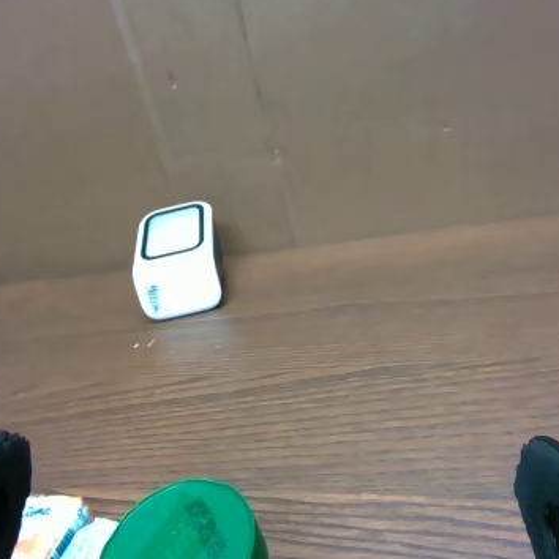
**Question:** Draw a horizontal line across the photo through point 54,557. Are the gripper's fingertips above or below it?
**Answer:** above

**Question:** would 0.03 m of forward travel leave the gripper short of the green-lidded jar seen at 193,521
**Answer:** yes

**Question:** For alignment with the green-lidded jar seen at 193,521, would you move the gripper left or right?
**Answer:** left

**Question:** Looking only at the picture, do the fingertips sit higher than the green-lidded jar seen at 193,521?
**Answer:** yes

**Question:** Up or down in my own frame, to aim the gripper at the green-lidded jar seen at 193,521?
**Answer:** down

